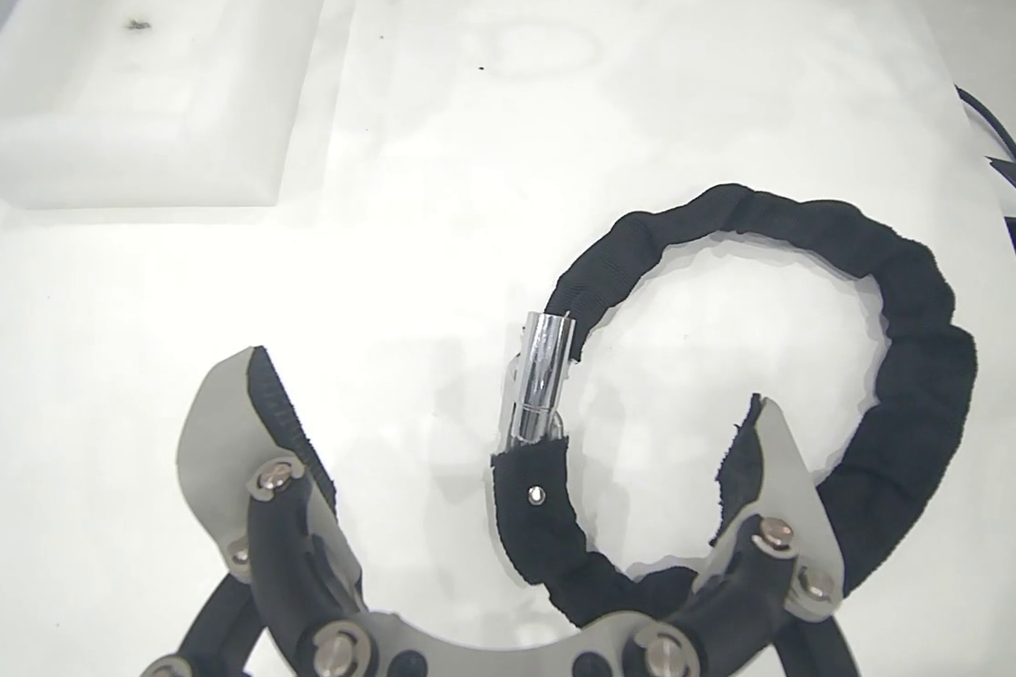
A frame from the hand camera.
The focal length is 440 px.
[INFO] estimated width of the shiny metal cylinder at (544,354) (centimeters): 1.8
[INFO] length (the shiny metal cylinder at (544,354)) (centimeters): 5.0
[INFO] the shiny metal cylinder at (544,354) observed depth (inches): 6.6
